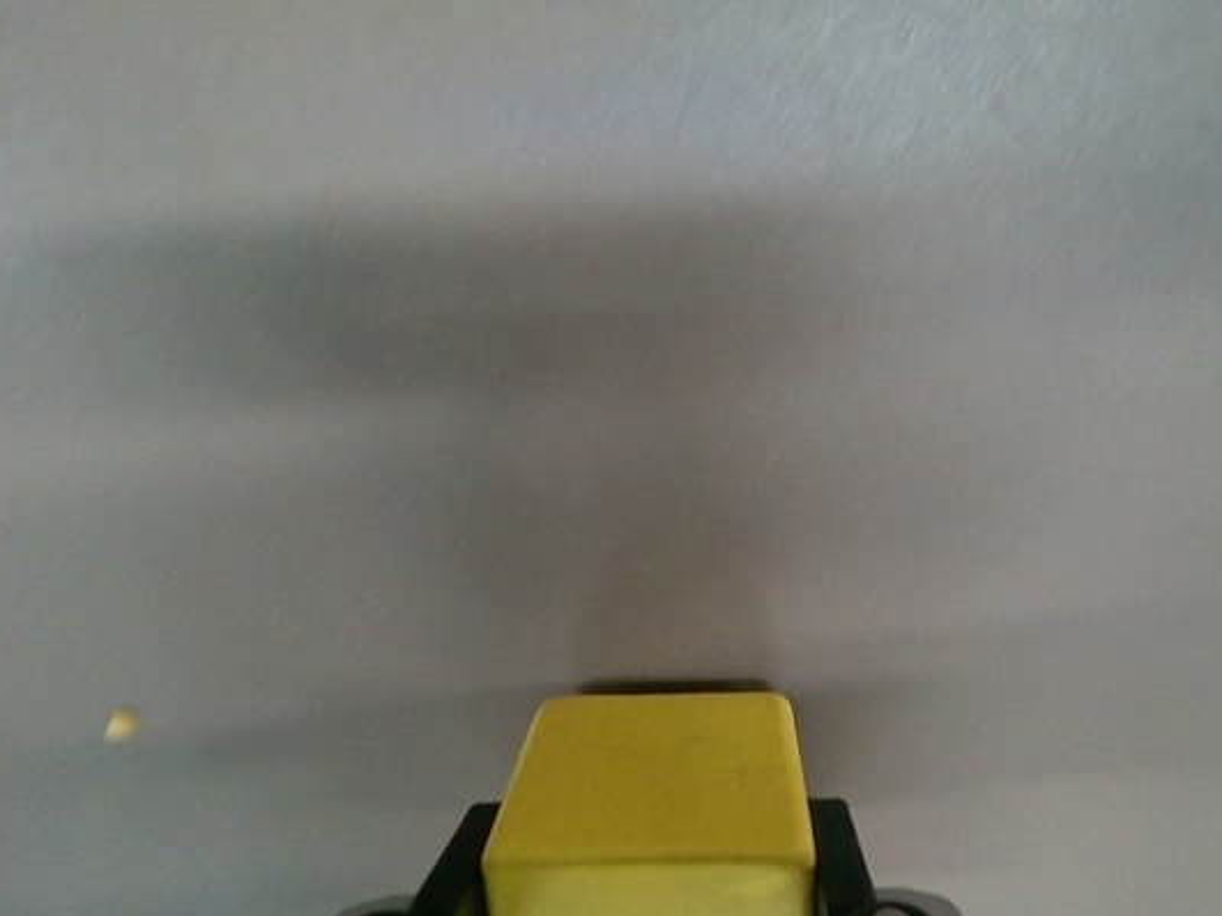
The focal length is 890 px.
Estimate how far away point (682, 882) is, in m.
0.13
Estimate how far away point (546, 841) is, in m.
0.13
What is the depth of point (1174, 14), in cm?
13.6
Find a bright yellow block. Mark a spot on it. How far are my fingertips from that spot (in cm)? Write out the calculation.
Where the fingertips would meet: at (658, 843), depth ≈ 16.4 cm
Bright yellow block: at (650, 852), depth ≈ 12.7 cm
Ahead = object depth − fingertip depth = 12.7 − 16.4 = -3.7 cm
Right of the fingertips ≈ 0.1 cm
Down from the fingertips ≈ -1.2 cm
Straight-line distance = √(ahead² + right² + down²) = √((-3.7)² + 0.1² + (-1.2)²) = 3.9 cm
